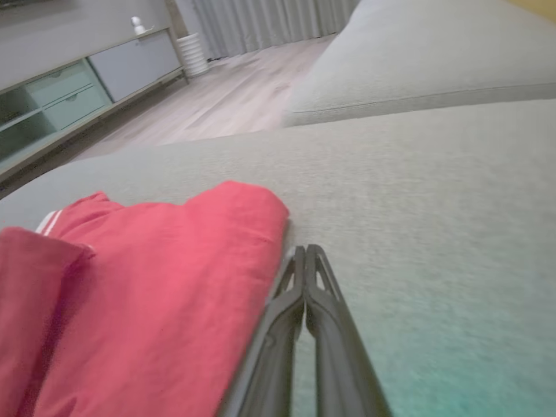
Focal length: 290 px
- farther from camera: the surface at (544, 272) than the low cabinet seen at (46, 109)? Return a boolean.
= false
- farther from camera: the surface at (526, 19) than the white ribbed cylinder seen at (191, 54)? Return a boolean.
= false
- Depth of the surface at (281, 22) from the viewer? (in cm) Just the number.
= 329.8
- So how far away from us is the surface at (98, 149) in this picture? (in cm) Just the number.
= 196.2
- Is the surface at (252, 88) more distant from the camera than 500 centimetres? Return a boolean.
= false
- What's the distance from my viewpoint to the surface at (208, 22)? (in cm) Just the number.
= 353.3
